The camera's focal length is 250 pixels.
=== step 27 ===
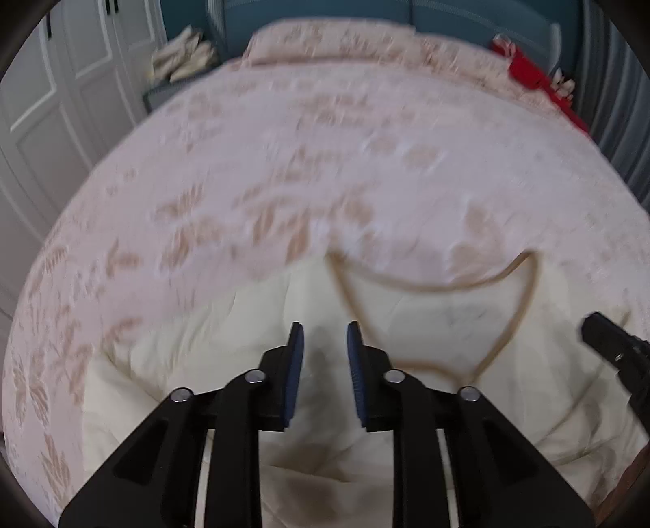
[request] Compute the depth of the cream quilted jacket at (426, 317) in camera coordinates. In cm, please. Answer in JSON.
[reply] {"estimate_cm": 16.3}
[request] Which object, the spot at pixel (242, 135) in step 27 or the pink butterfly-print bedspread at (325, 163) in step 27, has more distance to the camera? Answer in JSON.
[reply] {"estimate": "spot at pixel (242, 135) in step 27"}
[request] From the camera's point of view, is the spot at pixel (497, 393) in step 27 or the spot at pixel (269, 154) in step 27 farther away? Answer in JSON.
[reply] {"estimate": "spot at pixel (269, 154) in step 27"}
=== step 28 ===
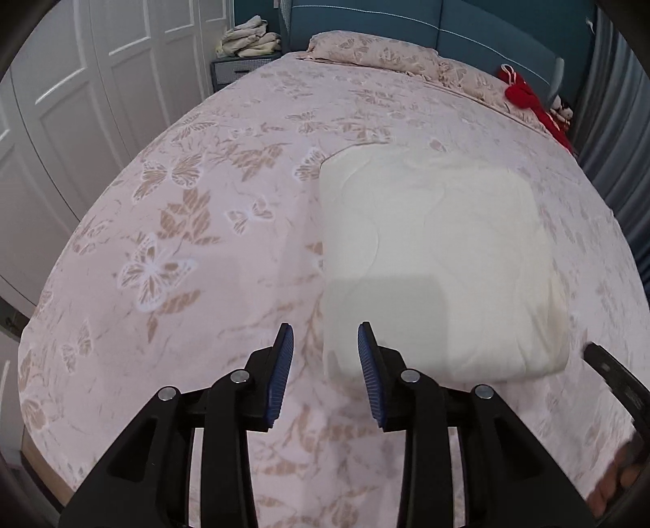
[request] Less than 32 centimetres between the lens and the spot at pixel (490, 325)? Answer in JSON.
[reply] {"estimate": true}
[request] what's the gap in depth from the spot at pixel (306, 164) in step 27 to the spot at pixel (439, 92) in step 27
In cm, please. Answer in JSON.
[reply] {"estimate_cm": 20.0}
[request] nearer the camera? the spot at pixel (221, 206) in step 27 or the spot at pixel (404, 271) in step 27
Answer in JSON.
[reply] {"estimate": "spot at pixel (404, 271) in step 27"}
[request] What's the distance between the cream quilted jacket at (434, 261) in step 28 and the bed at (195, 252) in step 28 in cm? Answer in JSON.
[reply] {"estimate_cm": 26.6}
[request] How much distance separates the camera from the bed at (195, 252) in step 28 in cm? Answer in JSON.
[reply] {"estimate_cm": 28.2}
